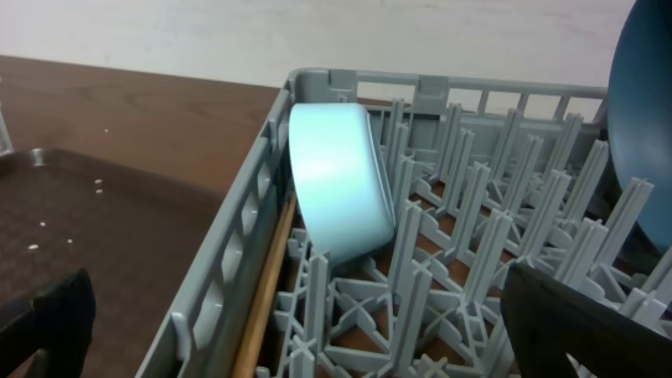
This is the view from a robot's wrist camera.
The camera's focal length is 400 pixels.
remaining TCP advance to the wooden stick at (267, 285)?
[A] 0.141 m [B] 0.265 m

A

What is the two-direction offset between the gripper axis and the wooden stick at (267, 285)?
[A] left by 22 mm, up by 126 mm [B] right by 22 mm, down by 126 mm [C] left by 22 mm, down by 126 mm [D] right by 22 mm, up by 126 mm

C

